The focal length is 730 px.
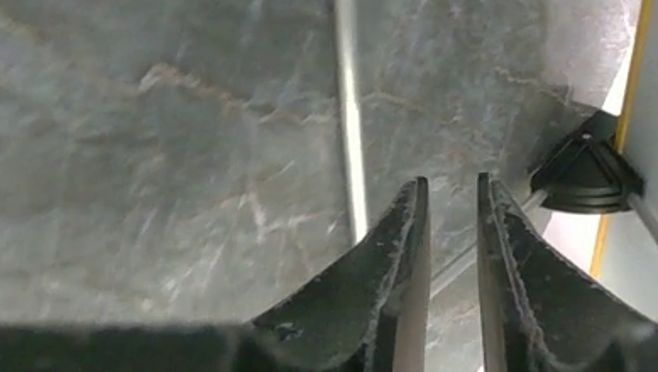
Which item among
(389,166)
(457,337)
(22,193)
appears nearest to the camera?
(22,193)

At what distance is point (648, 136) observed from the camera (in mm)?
256

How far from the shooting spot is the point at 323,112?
0.569 feet

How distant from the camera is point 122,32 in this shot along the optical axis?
0.417 ft

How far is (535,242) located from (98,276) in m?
0.083

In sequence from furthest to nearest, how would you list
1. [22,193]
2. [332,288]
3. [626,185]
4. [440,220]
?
[626,185] > [440,220] > [22,193] > [332,288]

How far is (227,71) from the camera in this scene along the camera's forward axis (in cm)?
14.7

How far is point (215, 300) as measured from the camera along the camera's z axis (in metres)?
0.172

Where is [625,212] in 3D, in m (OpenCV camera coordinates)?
(0.116, 0.011, 0.274)

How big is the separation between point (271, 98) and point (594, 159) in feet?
0.558

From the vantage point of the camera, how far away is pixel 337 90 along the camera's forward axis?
0.174 m

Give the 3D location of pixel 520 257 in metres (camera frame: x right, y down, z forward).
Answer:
(0.026, 0.010, 0.096)

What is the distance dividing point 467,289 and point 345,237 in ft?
0.314

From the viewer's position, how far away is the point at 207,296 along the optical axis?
0.557ft

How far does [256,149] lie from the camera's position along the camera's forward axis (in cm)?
16.2

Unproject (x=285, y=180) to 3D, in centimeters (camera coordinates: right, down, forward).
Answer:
(-0.9, -0.2, 17.3)

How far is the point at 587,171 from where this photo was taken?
0.276 m

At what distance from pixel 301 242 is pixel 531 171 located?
0.132m

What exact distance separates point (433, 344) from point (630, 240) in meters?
0.086

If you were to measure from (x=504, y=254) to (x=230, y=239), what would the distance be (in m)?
0.083

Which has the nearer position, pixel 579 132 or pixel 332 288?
pixel 332 288

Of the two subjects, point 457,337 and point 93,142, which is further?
point 457,337

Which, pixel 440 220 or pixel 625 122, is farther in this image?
pixel 625 122
